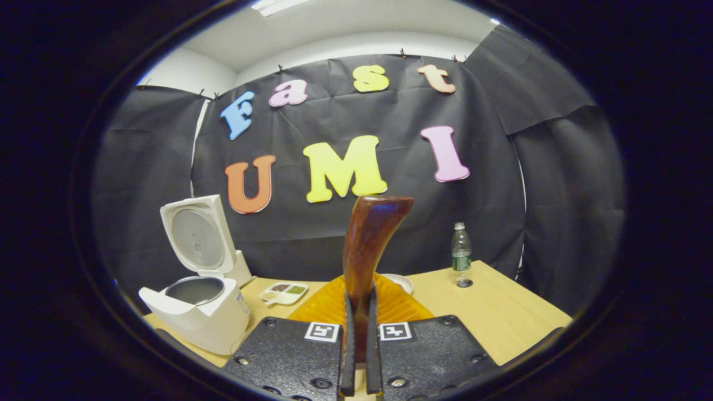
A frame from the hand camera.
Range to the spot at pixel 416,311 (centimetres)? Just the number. 8.1
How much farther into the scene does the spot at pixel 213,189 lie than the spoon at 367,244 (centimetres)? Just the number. 65.6
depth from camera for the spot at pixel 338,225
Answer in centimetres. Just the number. 74.5
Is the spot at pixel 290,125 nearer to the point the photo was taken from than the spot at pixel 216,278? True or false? false
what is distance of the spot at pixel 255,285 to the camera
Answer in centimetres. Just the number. 59.4
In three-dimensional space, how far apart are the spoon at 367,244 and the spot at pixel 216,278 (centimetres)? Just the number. 50.3
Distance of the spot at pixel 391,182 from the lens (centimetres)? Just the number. 74.0
